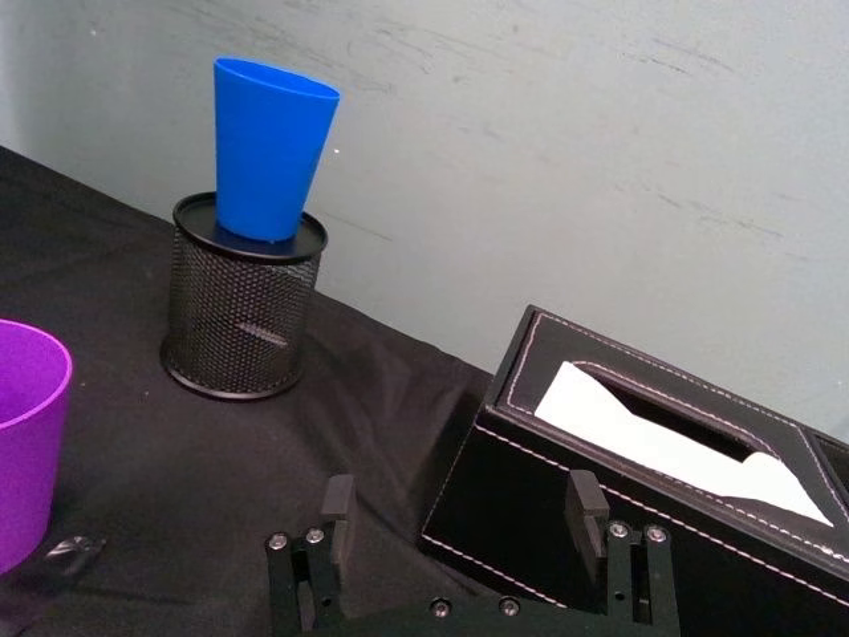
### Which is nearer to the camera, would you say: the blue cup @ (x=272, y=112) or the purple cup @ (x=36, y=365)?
The purple cup is closest.

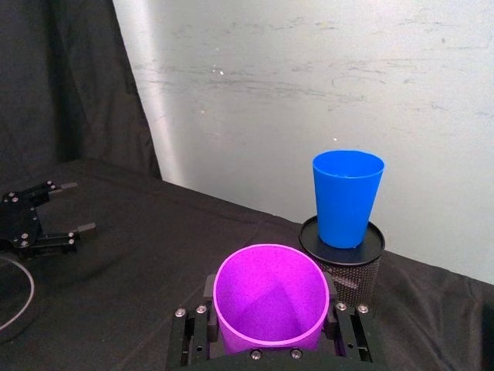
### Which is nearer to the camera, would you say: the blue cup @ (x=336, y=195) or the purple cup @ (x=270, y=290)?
The purple cup is closest.

